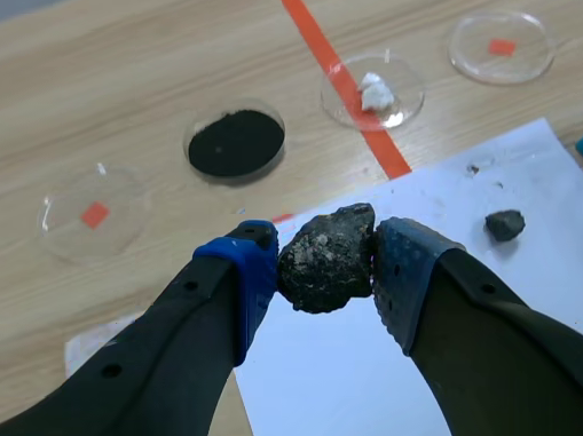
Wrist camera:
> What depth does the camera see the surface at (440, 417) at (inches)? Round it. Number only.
11
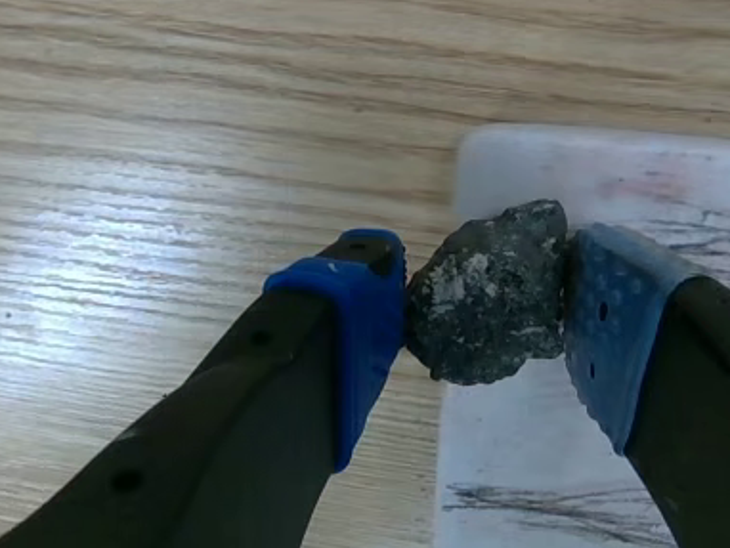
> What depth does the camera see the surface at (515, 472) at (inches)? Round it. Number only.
6
